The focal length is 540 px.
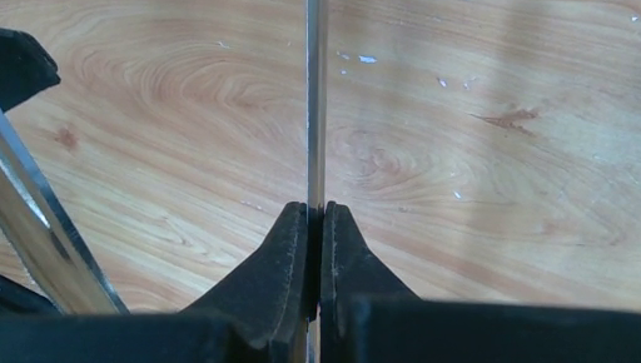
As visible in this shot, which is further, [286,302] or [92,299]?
[92,299]

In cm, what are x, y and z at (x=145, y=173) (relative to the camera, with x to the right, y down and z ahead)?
(-10.4, -0.5, 31.8)

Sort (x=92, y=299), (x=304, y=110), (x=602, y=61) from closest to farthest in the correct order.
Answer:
(x=92, y=299) → (x=602, y=61) → (x=304, y=110)

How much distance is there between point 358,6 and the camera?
0.840ft

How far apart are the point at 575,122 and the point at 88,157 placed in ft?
0.896

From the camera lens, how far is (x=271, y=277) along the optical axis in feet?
0.304

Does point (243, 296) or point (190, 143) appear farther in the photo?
point (190, 143)

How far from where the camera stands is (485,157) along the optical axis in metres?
0.252

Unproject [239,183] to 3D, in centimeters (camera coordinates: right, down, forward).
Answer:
(-4.5, 0.1, 29.9)

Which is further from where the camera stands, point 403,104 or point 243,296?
point 403,104

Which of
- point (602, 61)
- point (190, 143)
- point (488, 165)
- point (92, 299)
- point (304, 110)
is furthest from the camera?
point (190, 143)

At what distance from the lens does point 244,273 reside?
9.5 cm

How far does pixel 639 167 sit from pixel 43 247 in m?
0.230

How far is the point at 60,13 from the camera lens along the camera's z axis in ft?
1.030

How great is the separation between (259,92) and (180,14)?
0.062 meters

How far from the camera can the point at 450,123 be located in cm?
25.4

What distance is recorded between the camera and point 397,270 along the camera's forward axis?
0.917 ft

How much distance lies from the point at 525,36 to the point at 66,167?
0.277m

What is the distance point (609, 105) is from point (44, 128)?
318mm

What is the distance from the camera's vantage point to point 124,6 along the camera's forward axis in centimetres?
29.9

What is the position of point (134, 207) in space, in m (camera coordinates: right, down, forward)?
(-0.113, 0.015, 0.326)

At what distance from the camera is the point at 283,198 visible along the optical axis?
0.292 m

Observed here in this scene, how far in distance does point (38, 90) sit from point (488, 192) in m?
0.196
